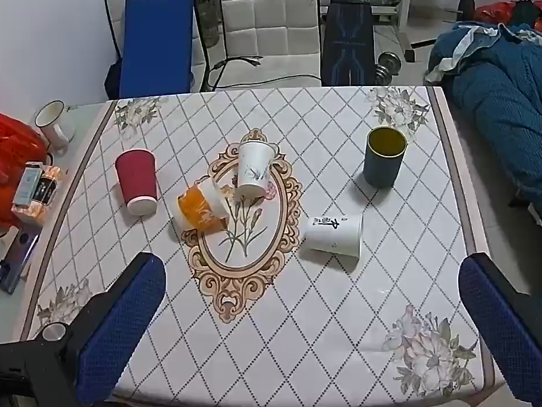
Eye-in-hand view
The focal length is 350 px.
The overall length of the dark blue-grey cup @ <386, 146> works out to 114 mm.
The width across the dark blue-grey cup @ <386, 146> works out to 64 mm.
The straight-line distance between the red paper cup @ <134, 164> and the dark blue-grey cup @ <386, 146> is 472 mm.
